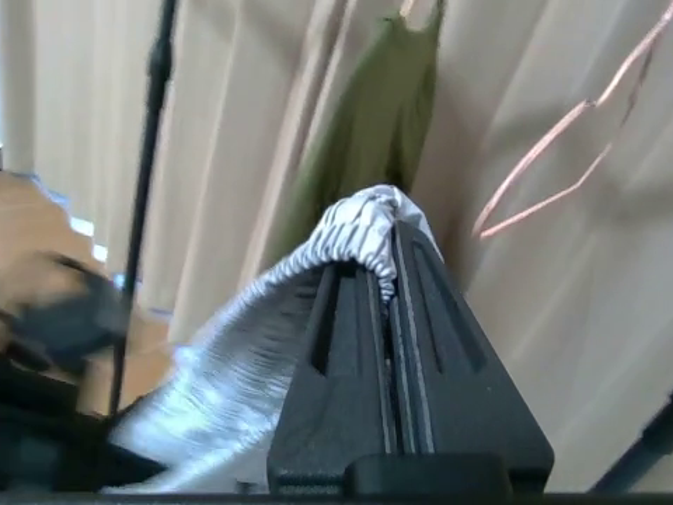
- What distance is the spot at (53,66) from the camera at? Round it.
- 42 in
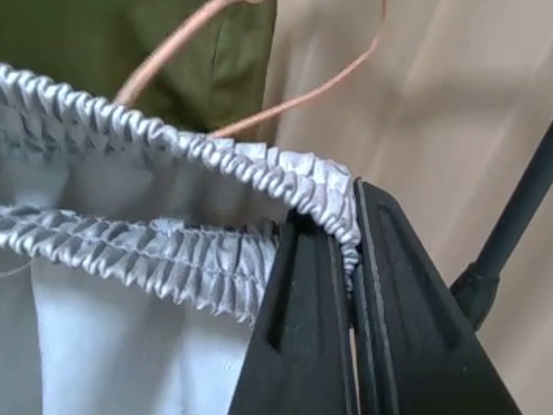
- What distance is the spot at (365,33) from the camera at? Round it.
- 23 in
